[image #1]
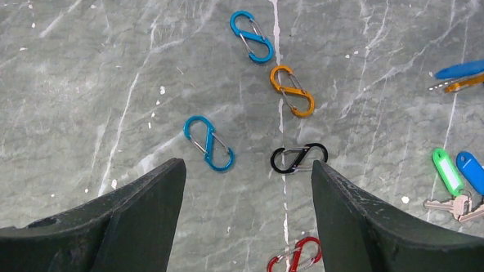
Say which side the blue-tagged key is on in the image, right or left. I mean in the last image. Right
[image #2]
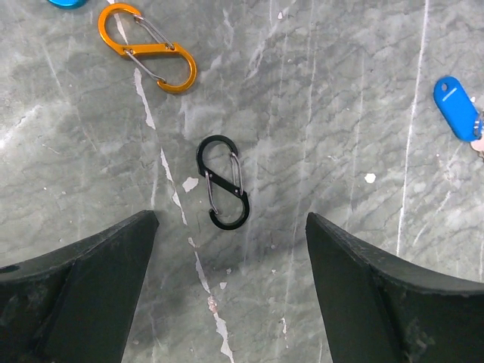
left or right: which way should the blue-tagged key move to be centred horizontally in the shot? Left
